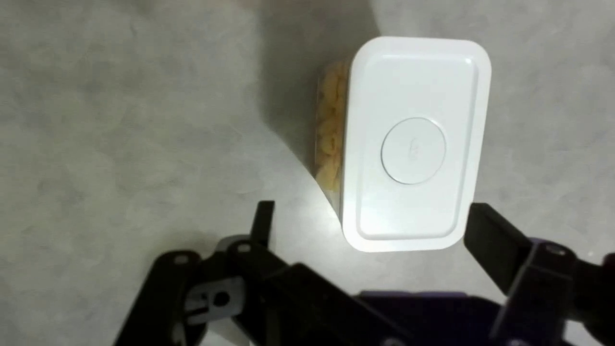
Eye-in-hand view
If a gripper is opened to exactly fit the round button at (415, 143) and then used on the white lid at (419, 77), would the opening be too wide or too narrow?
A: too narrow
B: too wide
A
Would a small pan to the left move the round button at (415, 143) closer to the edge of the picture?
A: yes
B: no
A
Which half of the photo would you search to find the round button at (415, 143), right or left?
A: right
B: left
A
